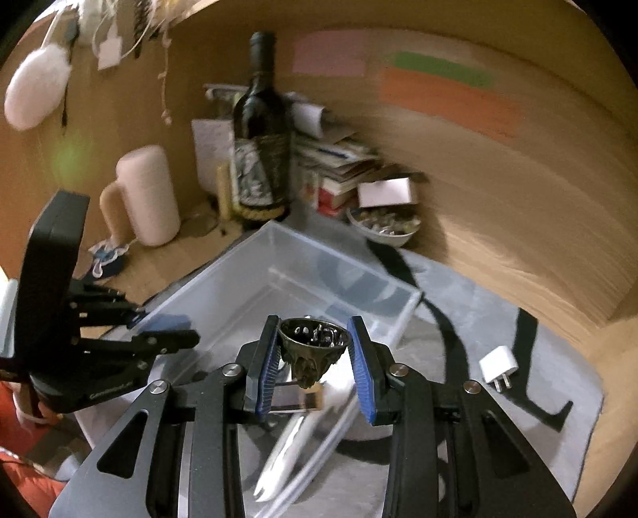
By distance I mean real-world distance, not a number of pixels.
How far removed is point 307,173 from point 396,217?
139 millimetres

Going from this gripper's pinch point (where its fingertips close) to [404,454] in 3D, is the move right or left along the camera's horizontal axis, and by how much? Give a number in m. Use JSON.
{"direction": "right", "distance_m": 0.021}

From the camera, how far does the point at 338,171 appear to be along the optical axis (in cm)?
30.2

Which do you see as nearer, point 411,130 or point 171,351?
point 171,351

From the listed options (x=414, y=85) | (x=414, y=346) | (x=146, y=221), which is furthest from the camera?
(x=146, y=221)

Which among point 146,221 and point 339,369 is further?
point 146,221

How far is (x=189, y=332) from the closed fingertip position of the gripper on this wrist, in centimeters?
11.6

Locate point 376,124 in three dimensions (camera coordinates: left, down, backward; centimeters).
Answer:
(-10.1, -22.1, -33.5)

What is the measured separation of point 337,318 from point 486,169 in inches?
11.30

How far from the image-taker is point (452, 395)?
0.064 metres

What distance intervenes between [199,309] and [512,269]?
43.0 centimetres

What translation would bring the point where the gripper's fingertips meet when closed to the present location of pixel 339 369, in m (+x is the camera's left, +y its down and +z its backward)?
(-0.021, 0.045, -0.048)

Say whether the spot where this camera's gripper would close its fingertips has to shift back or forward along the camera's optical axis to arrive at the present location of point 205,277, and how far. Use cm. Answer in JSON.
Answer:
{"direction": "forward", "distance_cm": 6.8}

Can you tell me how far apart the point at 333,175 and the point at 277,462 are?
31.1 centimetres

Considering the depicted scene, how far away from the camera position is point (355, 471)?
0.473 ft

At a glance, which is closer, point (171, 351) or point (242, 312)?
point (171, 351)

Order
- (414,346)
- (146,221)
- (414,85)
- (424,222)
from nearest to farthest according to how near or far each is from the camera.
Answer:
(414,346)
(414,85)
(146,221)
(424,222)

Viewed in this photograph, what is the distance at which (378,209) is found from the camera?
33.2cm

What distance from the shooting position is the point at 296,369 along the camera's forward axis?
0.101 meters

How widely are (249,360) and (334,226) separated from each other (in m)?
0.275

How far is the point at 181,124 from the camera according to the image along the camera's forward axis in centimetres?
32.4

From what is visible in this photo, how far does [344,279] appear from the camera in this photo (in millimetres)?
232

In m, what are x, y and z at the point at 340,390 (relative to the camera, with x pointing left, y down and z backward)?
(-0.022, 0.095, -0.168)

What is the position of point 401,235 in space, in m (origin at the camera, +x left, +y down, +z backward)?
(-0.121, -0.039, -0.316)

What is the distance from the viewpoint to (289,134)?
27.2cm

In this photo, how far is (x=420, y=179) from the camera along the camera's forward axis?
1.109 feet

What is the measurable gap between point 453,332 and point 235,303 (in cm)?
25.0
